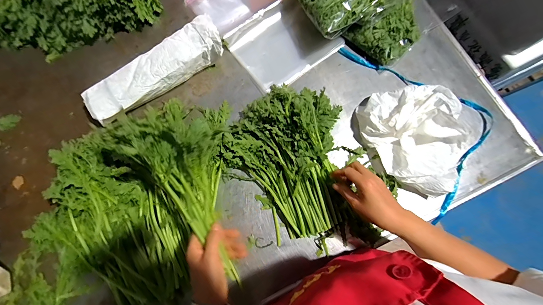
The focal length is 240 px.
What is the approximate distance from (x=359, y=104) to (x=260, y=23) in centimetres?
32.7

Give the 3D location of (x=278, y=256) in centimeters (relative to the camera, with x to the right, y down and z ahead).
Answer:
(1.4, 21.2, 49.0)

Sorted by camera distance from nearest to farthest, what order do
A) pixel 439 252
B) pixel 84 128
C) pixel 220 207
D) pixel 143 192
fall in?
pixel 439 252
pixel 143 192
pixel 220 207
pixel 84 128

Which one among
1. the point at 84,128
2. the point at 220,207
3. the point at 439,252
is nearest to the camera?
the point at 439,252

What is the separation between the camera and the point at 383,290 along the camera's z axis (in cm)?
24.4

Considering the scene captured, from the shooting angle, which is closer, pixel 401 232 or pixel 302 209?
pixel 401 232

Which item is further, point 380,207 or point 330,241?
point 330,241

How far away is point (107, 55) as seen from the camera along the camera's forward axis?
0.612 metres

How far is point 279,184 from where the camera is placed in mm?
507

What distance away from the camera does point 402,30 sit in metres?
0.566

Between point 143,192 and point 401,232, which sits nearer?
point 401,232

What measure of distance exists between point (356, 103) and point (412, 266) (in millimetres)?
398

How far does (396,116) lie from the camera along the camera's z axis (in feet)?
1.607

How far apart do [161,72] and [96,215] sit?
0.315m

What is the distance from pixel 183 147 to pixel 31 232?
0.399 m

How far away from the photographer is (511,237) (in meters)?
1.246

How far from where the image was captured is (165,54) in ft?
1.729

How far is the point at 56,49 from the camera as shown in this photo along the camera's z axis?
0.604m

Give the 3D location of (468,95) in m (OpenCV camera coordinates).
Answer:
(0.455, -0.133, 0.555)

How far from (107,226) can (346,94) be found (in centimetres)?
57.1

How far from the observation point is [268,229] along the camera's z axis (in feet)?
1.650

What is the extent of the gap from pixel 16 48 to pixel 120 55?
0.272 meters

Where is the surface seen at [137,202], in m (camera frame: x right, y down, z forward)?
(-0.250, 0.094, 0.448)
